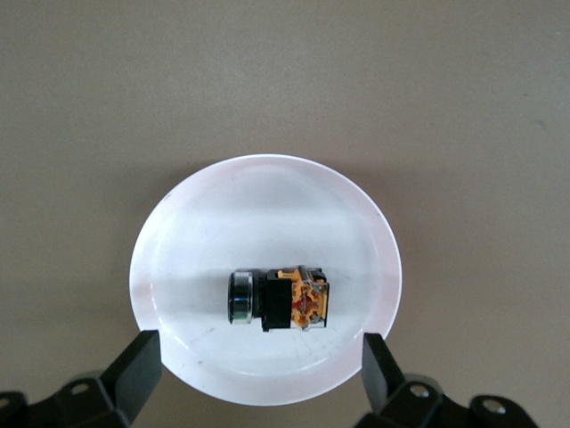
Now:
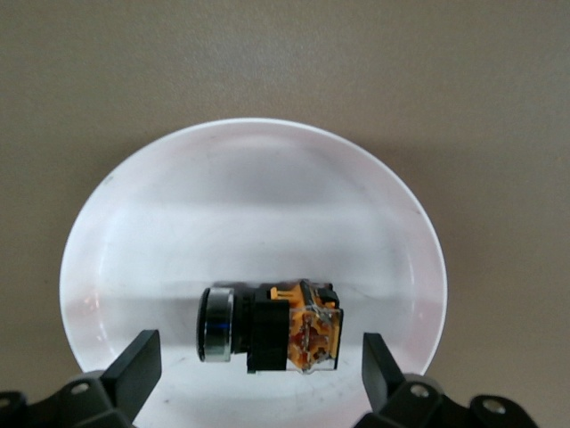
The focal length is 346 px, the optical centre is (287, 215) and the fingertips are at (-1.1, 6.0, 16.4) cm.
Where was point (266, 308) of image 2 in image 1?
[275, 284]
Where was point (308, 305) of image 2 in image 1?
[304, 280]
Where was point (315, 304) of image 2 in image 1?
[309, 280]
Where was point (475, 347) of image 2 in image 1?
[426, 313]
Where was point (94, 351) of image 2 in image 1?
[149, 321]
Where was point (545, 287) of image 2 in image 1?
[474, 267]
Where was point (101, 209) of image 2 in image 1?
[159, 219]
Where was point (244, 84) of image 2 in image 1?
[257, 129]
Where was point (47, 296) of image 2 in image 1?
[112, 282]
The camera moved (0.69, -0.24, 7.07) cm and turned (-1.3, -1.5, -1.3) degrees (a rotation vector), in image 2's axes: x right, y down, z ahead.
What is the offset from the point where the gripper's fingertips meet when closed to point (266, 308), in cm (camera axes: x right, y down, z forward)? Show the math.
Same point in image 1: (275, 284)
Lens distortion: small
With the camera's turn undone = (275, 284) rotated by (1.3, 1.5, 1.3) degrees = (283, 276)
Disparity in y = 276 - 308 = -32 px
Pixels from centre = 276 - 215 = 61 px
Depth = (focal length * move down - pixels from centre * move ahead) / disparity = (346 * (-0.24) - 61 * 7.07) / (-32) = (-83.04 - 431.27) / (-32) = -514.31 / (-32) = 16.1 cm
Right of the camera = (x - centre x) * depth / focal length = (266 - 287) * 16.1 / 346 = -1.0 cm
Down from the camera = (y - centre y) * depth / focal length = (308 - 215) * 16.1 / 346 = 4.3 cm
From the fingertips = (right, down, depth) - fingertips = (-1.0, 4.3, 16.1) - (-1.1, 6.0, 16.4) = (0.1, -1.7, -0.3) cm
If I closed now, would that point be between the fingertips? maybe
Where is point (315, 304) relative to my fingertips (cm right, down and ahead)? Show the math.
Same point in image 1: (309, 280)
Lens distortion: small
With the camera's turn undone = (309, 280) rotated by (1.3, 1.5, 1.3) degrees = (317, 273)
Disparity in y = 273 - 304 = -31 px
Pixels from centre = 273 - 215 = 58 px
Depth = (focal length * move down - pixels from centre * move ahead) / disparity = (346 * (-0.24) - 58 * 7.07) / (-31) = (-83.04 - 410.06) / (-31) = -493.1 / (-31) = 15.9 cm
Right of the camera = (x - centre x) * depth / focal length = (315 - 287) * 15.9 / 346 = 1.3 cm
Down from the camera = (y - centre y) * depth / focal length = (304 - 215) * 15.9 / 346 = 4.1 cm
From the fingertips = (right, down, depth) - fingertips = (1.3, 4.1, 15.9) - (-1.1, 6.0, 16.4) = (2.4, -1.9, -0.5) cm
If I closed now, would that point be between the fingertips? no
